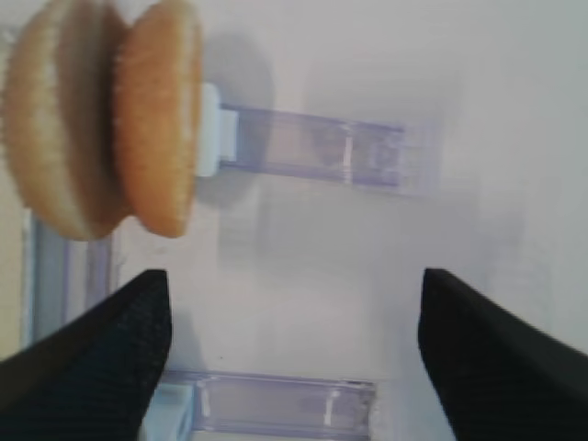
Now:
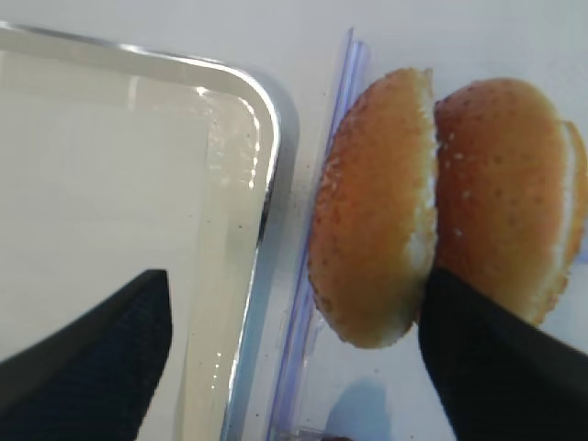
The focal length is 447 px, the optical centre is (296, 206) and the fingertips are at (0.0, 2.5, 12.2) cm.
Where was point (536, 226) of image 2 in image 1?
[153, 102]
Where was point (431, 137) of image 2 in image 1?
[50, 32]
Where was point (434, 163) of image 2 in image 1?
[53, 53]
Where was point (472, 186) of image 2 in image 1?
[122, 80]
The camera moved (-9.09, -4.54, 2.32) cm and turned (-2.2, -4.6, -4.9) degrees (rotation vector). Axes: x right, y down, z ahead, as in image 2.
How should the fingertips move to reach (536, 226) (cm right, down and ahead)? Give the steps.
Same point in image 1: (153, 102)
Lens distortion: small
Corrected for the turn = (153, 102) rotated by (2.2, 4.6, 4.9) degrees = (200, 76)
Disparity in x = 200 − 536 = -336 px
Pixels from centre = 200 − 296 = -96 px
Depth = (focal length × move right − pixels from centre × move ahead) / disparity = (447 × (-9.09) − (-96) × 2.32) / (-336) = (-4063.23 − (-222.72)) / (-336) = -3840.51 / (-336) = 11.4 cm
Right of the camera = (x − centre x) × depth / focal length = (536 − 296) × 11.4 / 447 = 6.1 cm
Down from the camera = (y − centre y) × depth / focal length = (226 − 206) × 11.4 / 447 = 0.5 cm
Offset = (right, down, depth) − fingertips = (6.1, 0.5, 11.4) − (0.0, 2.5, 12.2) = (6.1, -2.0, -0.8) cm
Between the fingers? no
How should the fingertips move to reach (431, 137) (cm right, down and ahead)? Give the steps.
Same point in image 1: (50, 32)
Lens distortion: small
Corrected for the turn = (50, 32) rotated by (2.2, 4.6, 4.9) degrees = (107, 1)
Disparity in x = 107 − 431 = -324 px
Pixels from centre = 107 − 296 = -189 px
Depth = (focal length × move right − pixels from centre × move ahead) / disparity = (447 × (-9.09) − (-189) × 2.32) / (-324) = (-4063.23 − (-438.48)) / (-324) = -3624.75 / (-324) = 11.2 cm
Right of the camera = (x − centre x) × depth / focal length = (431 − 296) × 11.2 / 447 = 3.4 cm
Down from the camera = (y − centre y) × depth / focal length = (137 − 206) × 11.2 / 447 = -1.7 cm
Offset = (right, down, depth) − fingertips = (3.4, -1.7, 11.2) − (0.0, 2.5, 12.2) = (3.4, -4.2, -1.0) cm
Between the fingers? no
